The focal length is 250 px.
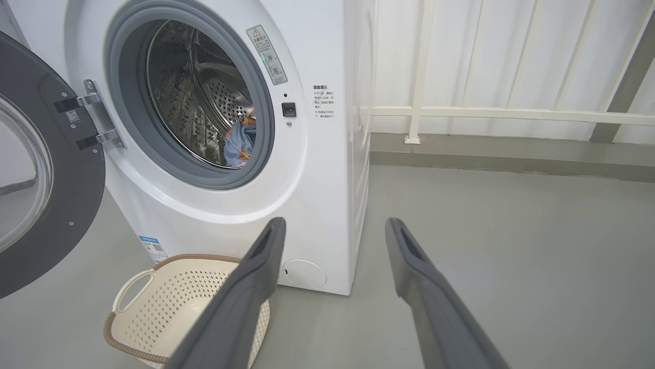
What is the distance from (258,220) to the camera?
18.33 inches

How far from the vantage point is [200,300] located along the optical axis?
55.5 centimetres

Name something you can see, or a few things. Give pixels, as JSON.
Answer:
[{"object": "white railing", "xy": [512, 113]}]
